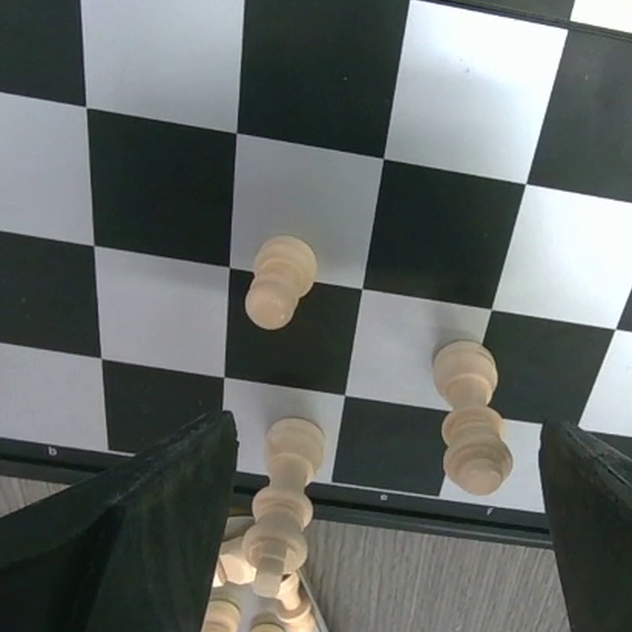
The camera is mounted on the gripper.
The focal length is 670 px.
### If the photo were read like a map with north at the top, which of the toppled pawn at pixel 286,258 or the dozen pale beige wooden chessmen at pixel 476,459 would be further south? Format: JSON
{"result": "the dozen pale beige wooden chessmen"}

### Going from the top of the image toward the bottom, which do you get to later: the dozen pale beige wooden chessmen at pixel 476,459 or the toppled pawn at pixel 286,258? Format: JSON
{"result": "the dozen pale beige wooden chessmen"}

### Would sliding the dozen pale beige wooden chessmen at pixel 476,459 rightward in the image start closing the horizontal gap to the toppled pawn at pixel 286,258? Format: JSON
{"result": "no"}

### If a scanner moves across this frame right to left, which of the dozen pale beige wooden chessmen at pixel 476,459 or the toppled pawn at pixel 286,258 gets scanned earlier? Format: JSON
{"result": "the dozen pale beige wooden chessmen"}

